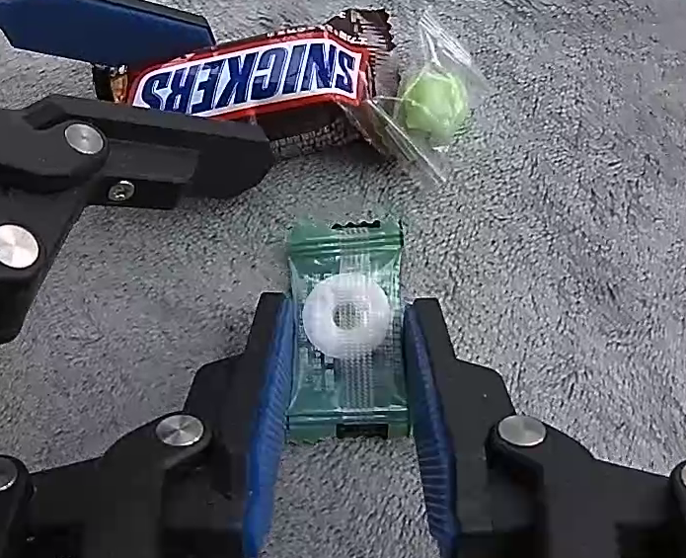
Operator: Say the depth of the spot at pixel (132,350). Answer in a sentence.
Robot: The spot at pixel (132,350) is at a depth of 5.2in.
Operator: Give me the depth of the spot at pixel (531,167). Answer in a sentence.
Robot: Looking through the camera, the spot at pixel (531,167) is about 5.4in away.
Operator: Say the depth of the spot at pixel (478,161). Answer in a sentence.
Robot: In camera coordinates, the spot at pixel (478,161) has a depth of 5.5in.
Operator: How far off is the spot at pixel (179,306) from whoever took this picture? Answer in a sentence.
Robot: The distance between the camera and the spot at pixel (179,306) comes out to 5.3in.
